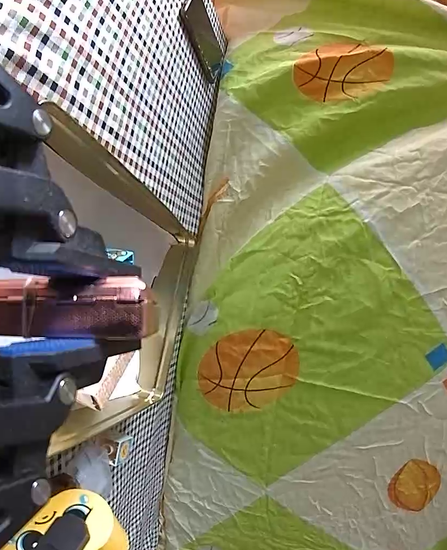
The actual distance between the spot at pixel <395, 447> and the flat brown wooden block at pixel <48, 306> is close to 59 cm.
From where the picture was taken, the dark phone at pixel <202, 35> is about 38 cm away.
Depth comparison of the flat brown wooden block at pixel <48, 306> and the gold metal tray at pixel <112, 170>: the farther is the gold metal tray.
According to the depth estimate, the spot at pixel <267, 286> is 50 cm from the camera.
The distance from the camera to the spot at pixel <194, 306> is 55 cm.
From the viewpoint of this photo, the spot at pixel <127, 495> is 42 cm away.
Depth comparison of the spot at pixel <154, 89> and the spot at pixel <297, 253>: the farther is the spot at pixel <297, 253>.
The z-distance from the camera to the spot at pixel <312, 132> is 47 cm.
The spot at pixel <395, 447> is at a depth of 47 cm.
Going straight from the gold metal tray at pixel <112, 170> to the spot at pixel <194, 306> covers 36 cm.
